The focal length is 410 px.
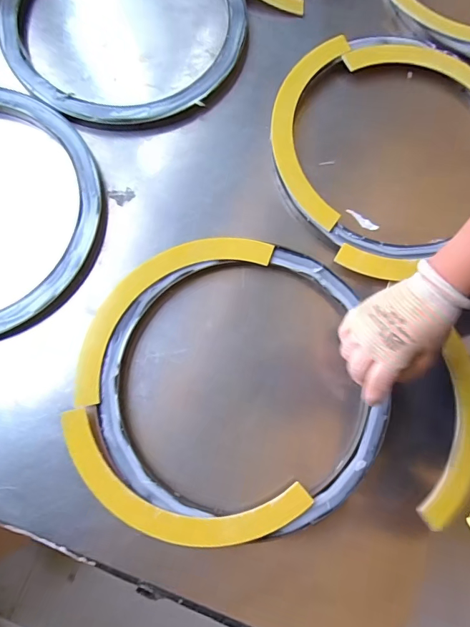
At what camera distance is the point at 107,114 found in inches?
22.08

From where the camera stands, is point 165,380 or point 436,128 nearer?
point 165,380

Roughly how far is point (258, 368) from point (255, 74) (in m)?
0.422

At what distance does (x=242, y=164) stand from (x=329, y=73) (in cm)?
17.9

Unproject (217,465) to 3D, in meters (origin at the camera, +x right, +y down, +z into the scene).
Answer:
(-0.019, 0.175, 0.483)

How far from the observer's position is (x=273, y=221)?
0.536 metres

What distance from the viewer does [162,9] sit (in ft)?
2.037

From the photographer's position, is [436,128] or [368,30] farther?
[368,30]

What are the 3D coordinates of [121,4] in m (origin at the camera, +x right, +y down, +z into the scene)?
(-0.168, -0.460, 0.620)

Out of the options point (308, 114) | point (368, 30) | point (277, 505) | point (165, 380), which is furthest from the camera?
point (368, 30)

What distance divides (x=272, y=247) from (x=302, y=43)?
13.55 inches

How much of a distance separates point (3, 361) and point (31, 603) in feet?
3.212

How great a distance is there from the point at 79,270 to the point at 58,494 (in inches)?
10.21

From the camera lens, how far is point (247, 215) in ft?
1.776

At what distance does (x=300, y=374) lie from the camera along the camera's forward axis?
0.513 metres

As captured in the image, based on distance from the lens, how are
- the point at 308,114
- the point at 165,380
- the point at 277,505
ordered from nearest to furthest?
1. the point at 277,505
2. the point at 165,380
3. the point at 308,114

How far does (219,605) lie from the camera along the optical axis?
0.451 metres

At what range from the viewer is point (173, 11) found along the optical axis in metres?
0.619

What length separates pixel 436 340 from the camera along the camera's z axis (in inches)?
15.53

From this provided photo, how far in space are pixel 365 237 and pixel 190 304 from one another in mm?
237

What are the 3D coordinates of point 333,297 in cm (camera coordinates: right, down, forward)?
(12.2, -1.9, 50.2)

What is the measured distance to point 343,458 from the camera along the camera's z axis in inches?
18.67
